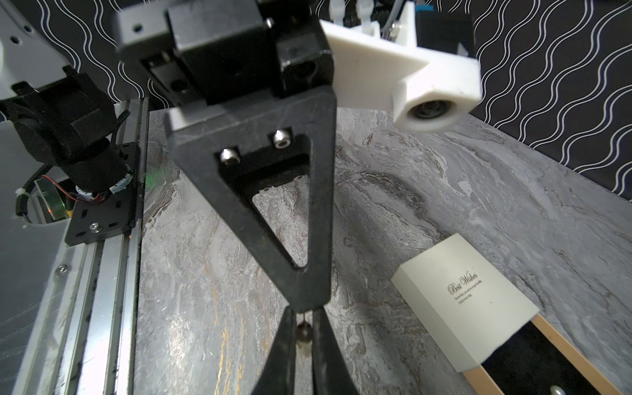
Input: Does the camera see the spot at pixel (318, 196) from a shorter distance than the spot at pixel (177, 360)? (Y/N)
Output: Y
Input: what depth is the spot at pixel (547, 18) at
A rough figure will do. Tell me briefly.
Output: I'd say 17 in.
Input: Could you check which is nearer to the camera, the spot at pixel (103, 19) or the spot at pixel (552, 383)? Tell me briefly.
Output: the spot at pixel (552, 383)
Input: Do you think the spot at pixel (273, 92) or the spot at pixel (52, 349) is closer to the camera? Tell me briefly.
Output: The spot at pixel (273, 92) is closer.
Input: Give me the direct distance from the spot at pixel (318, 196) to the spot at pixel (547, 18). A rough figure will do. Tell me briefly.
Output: Around 26 in, point to point.
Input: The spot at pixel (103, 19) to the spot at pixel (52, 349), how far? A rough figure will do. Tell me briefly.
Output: Around 22 in.
